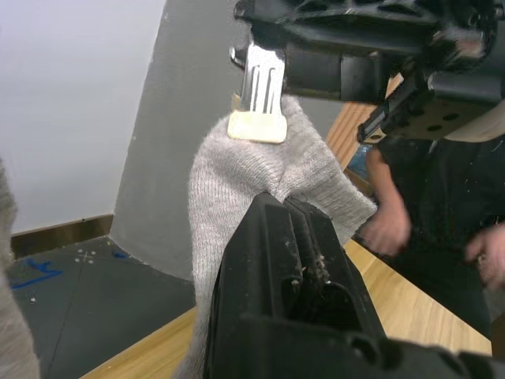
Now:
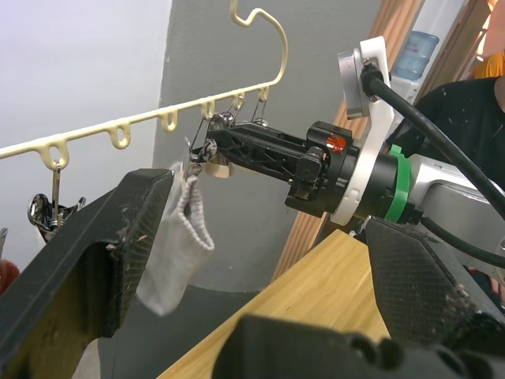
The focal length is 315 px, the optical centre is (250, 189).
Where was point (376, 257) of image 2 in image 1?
on the gripper
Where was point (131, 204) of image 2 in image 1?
on the gripper
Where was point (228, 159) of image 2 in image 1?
moved
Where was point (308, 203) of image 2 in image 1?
moved
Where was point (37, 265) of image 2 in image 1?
on the gripper
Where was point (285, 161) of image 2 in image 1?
moved
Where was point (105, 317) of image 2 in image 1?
on the gripper
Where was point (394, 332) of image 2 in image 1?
on the gripper
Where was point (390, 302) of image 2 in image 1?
on the gripper
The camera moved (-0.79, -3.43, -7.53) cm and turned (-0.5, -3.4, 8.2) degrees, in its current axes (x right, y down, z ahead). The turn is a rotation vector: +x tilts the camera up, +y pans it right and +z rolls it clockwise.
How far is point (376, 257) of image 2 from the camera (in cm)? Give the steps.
Match in image 1: it moves with the camera, so can't triangulate
Depth: about 9.6 cm
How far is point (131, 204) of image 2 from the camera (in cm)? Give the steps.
Match in image 1: it moves with the camera, so can't triangulate
Depth: about 7.0 cm
